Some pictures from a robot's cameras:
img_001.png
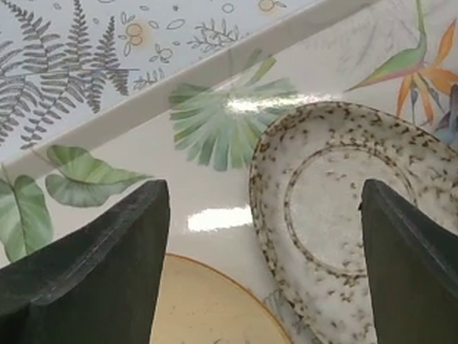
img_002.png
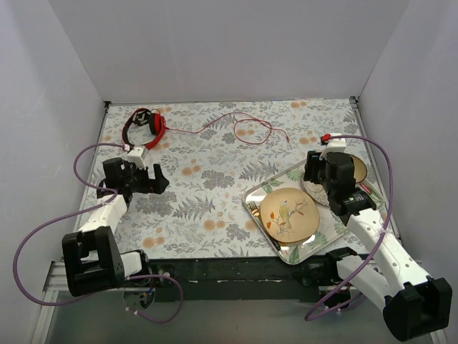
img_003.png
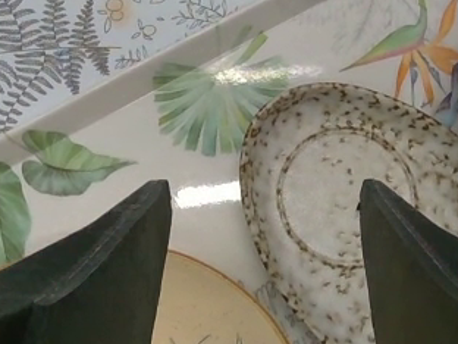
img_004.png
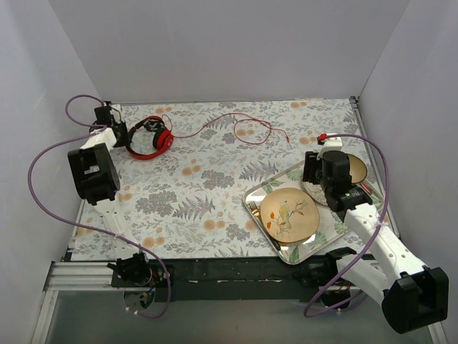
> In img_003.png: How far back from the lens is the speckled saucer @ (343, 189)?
Around 27.8 cm
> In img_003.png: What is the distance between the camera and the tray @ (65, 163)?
Around 29.6 cm
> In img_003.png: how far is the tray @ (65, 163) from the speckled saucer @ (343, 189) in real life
Around 13.9 cm
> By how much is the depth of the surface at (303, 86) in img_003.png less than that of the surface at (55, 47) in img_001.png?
6.1 cm
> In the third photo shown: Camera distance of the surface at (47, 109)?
Around 30.2 cm
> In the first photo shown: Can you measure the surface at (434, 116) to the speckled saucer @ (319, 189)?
Around 7.5 cm
